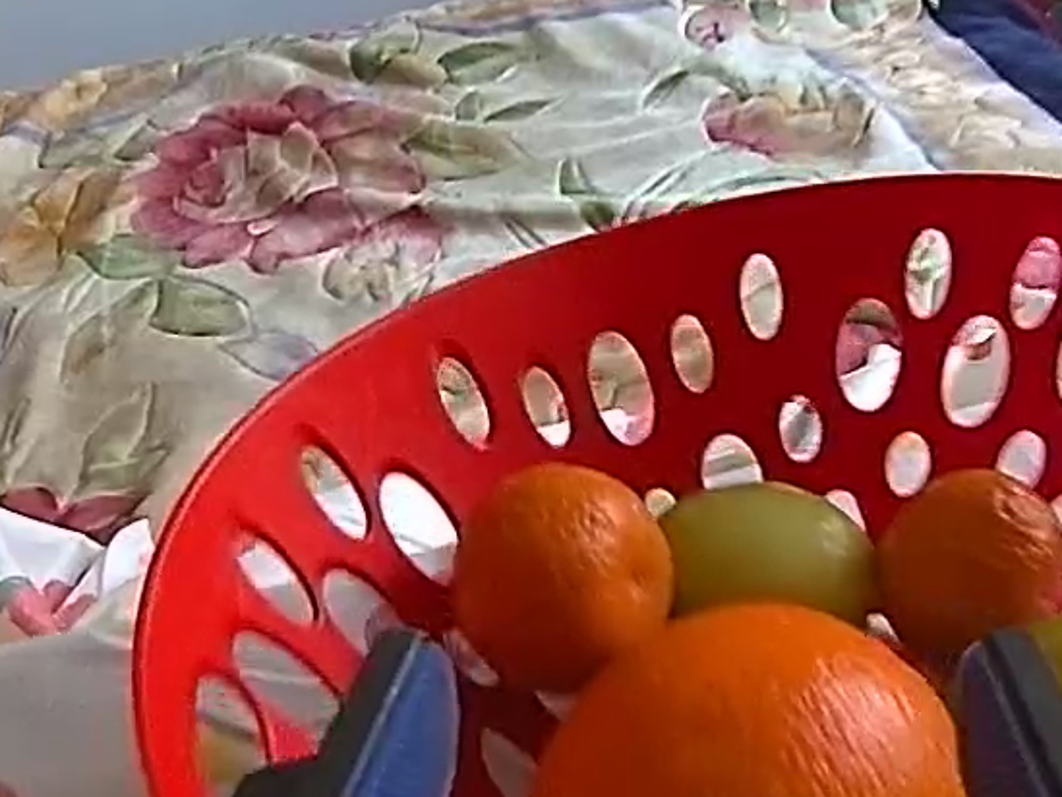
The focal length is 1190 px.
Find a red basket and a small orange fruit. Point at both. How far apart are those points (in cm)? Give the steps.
Red basket: pixel (865, 341), depth ≈ 29.8 cm
Small orange fruit: pixel (972, 560), depth ≈ 24.7 cm
Gap in the image plane ≈ 5.0 cm
Depth gap = 29.8 − 24.7 = 5.1 cm
Total distance = √(gap in the image plane² + depth gap²) = √(5.0² + 5.1²) = 7.1 cm
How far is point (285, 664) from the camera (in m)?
0.197
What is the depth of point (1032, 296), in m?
0.287
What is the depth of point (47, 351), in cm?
78.7
